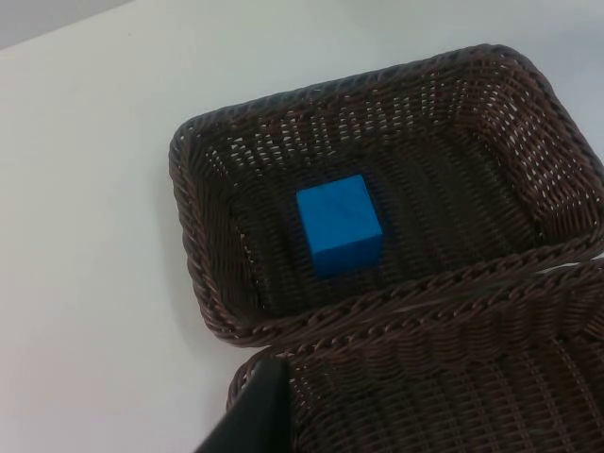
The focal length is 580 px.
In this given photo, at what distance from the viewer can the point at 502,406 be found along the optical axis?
39.0 centimetres

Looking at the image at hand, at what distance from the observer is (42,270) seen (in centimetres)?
45.9

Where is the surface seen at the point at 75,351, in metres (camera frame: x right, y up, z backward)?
(-0.168, -0.083, -0.427)

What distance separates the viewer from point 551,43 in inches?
21.82

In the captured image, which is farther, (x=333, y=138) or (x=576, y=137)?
(x=333, y=138)

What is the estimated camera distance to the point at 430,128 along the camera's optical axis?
493 millimetres

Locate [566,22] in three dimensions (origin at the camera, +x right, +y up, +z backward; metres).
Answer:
(0.253, 0.209, -0.567)

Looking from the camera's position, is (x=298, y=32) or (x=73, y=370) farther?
(x=298, y=32)

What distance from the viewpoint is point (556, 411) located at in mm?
387

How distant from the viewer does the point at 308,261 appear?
0.44m

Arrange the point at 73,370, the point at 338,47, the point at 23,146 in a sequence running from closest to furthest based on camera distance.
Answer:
the point at 73,370, the point at 23,146, the point at 338,47

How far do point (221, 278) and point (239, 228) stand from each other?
81 mm

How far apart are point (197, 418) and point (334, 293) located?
0.424 feet

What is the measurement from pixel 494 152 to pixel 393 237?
0.385 ft

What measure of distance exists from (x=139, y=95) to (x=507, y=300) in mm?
374

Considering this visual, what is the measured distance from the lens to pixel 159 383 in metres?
0.41

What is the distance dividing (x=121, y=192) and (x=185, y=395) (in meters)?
0.19

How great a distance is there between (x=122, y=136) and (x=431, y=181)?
0.28 metres

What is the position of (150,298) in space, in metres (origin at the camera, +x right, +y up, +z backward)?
(-0.119, -0.047, -0.444)

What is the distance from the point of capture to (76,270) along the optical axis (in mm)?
458

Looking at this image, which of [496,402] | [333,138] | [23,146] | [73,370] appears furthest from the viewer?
[23,146]

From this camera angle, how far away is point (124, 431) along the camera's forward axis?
398 mm

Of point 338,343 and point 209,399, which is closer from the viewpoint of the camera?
point 338,343
